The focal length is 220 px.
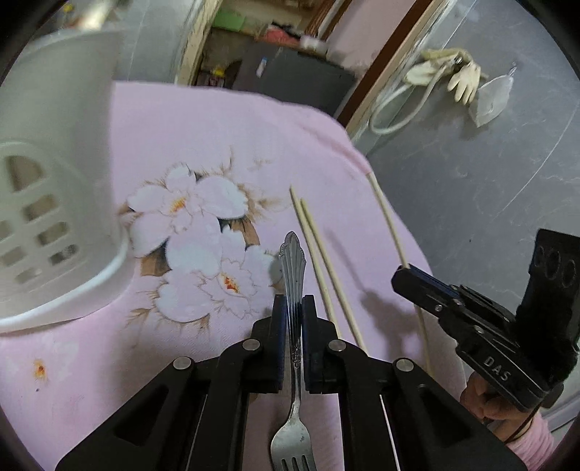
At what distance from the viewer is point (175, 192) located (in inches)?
6.45

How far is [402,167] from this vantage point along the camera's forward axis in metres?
0.788

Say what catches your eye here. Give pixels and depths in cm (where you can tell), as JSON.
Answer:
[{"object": "fluted steel fork", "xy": [292, 275], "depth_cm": 13.6}, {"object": "grey floor", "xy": [471, 181], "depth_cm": 53.3}, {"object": "pink floral cloth", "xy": [203, 138], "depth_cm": 22.0}, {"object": "loose wooden chopsticks", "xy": [326, 254], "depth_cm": 19.4}, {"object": "pale pink cloth", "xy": [308, 145], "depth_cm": 30.8}, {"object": "white plastic slotted utensil holder", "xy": [54, 181]}]

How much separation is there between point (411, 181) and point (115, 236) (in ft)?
2.968

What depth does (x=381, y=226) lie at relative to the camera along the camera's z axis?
26.3 cm

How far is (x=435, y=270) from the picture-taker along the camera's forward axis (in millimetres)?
676

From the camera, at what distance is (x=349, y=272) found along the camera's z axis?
19.6 centimetres

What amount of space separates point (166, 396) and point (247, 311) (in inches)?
3.30

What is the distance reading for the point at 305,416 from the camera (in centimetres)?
10.6

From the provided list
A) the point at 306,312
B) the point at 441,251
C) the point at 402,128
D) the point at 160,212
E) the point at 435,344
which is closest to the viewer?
the point at 306,312

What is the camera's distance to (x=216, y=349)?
0.361 feet

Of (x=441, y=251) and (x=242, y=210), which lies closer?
(x=242, y=210)

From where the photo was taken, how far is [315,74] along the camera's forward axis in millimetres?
887

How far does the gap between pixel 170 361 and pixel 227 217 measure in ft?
0.378

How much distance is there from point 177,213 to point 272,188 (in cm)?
10.1

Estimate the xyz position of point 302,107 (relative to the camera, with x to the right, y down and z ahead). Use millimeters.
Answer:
(23, -272, 383)

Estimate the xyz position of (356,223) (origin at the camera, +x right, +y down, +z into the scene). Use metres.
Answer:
(0.074, -0.025, 0.246)

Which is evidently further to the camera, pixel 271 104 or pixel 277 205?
pixel 271 104
